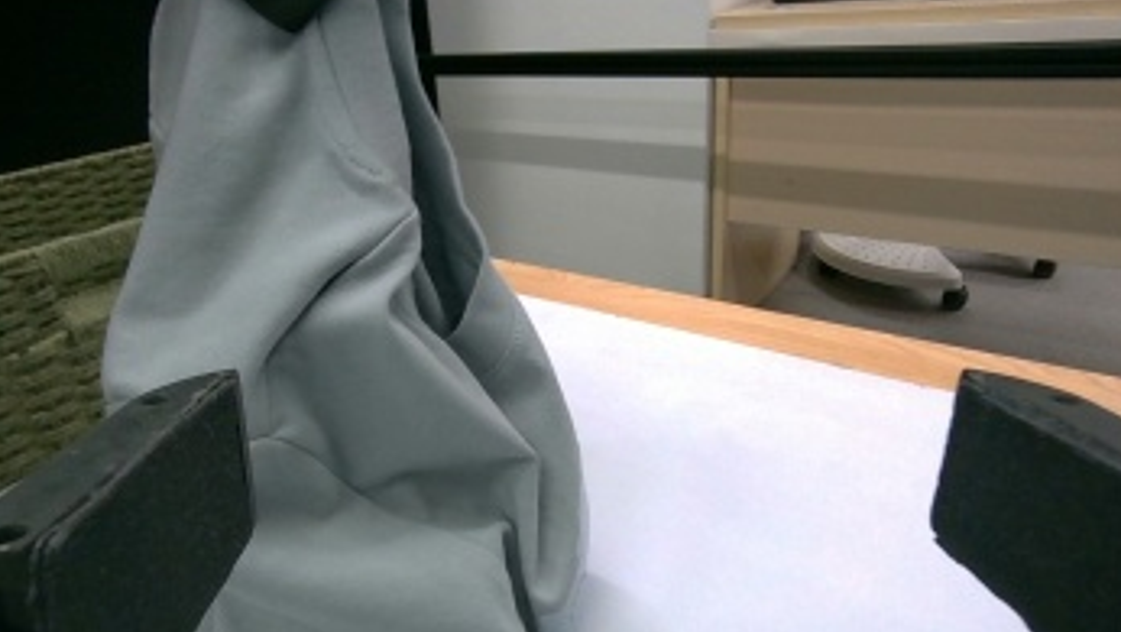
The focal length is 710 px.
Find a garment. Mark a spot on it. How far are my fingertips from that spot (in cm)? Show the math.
Where the fingertips would meet: at (582, 387), depth ≈ 11.2 cm
Garment: at (361, 397), depth ≈ 21.0 cm
Forward = object depth − fingertip depth = 21.0 − 11.2 = 9.8 cm
Right of the fingertips ≈ -5.8 cm
Down from the fingertips ≈ 0.9 cm
Straight-line distance = √(forward² + right² + down²) = √(9.8² + (-5.8)² + 0.9²) = 11.4 cm
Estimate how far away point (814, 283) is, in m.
1.924
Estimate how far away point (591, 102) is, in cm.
154.1
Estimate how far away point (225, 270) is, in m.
0.203
